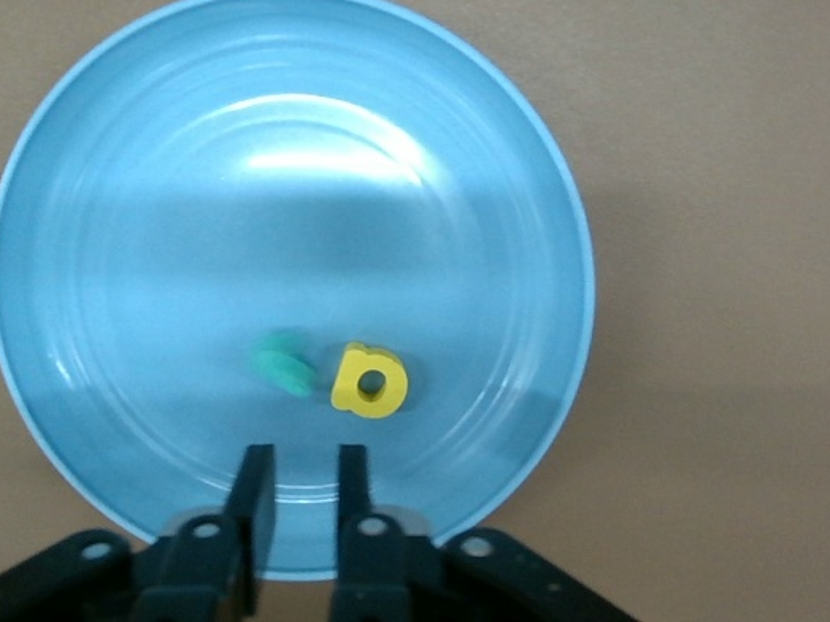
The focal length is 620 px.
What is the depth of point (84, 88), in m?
0.195
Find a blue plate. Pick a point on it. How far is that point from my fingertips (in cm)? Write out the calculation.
Where the fingertips would meet: at (304, 480), depth ~ 16.4 cm
Blue plate: at (276, 157), depth ~ 21.2 cm
Forward = object depth - fingertip depth = 21.2 - 16.4 = 4.8 cm
Right of the fingertips ~ -1.2 cm
Down from the fingertips ~ -9.3 cm
Total distance = sqrt(forward**2 + right**2 + down**2) = sqrt(4.8**2 + (-1.2)**2 + (-9.3)**2) = 10.5 cm
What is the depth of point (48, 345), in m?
0.214
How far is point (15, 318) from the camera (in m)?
0.208
